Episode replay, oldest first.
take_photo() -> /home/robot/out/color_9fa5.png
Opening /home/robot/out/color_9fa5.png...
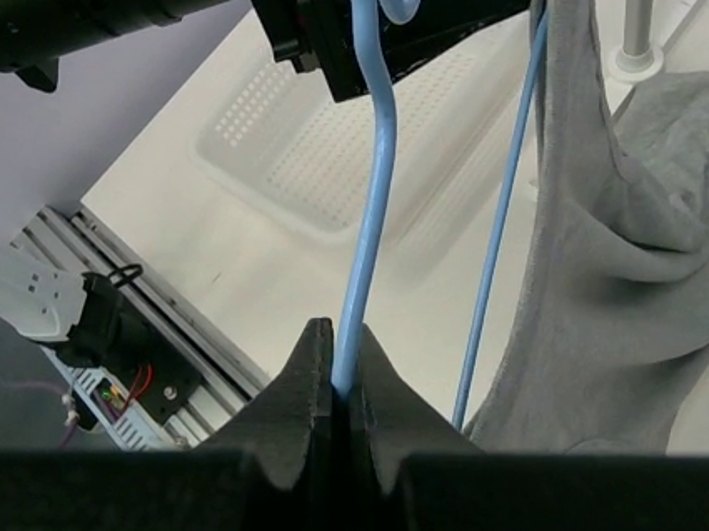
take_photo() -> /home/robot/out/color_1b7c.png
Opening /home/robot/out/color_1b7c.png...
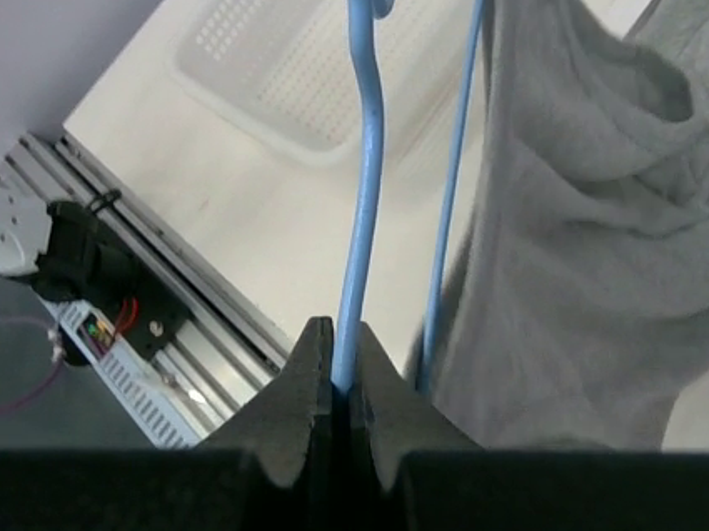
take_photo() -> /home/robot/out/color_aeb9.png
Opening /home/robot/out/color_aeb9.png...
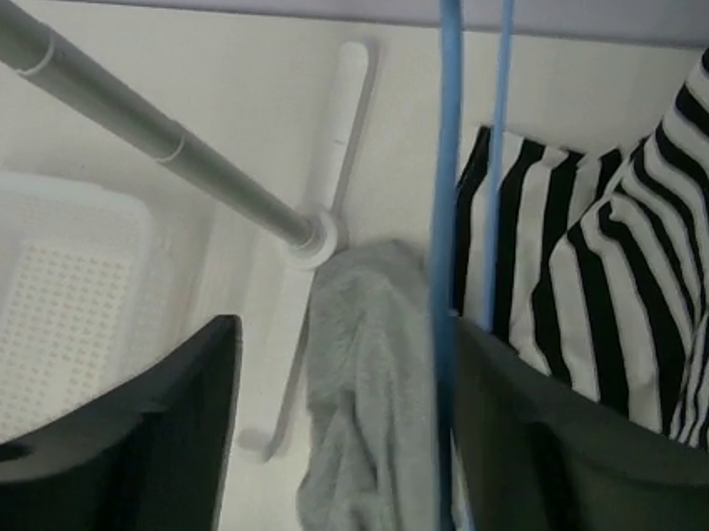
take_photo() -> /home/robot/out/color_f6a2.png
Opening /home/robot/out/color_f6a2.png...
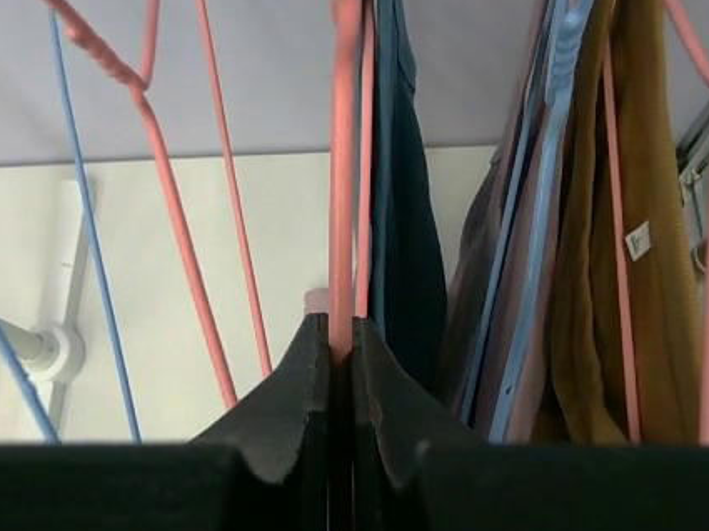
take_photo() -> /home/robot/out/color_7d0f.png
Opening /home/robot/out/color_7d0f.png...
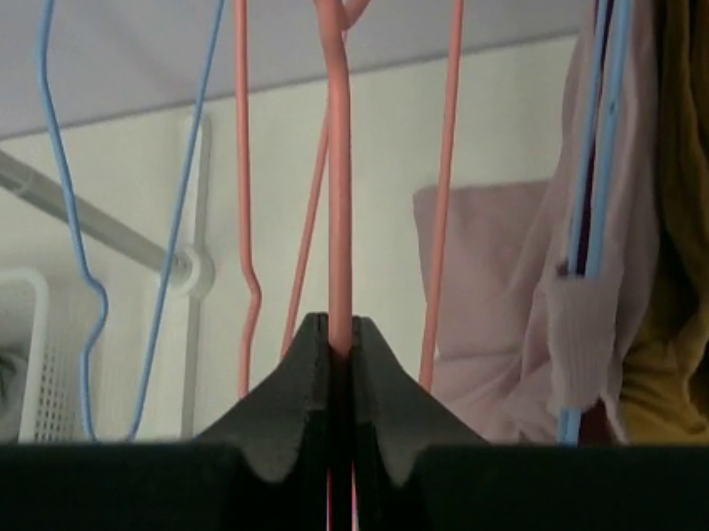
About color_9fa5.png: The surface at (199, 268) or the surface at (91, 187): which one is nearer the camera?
The surface at (199, 268)
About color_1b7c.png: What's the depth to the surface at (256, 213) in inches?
26.8 inches
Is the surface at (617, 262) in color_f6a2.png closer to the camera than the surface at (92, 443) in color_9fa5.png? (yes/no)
Yes
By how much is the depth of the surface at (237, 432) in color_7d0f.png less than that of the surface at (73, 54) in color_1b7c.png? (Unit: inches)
30.3 inches
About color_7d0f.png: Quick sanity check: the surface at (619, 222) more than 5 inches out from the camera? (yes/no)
Yes
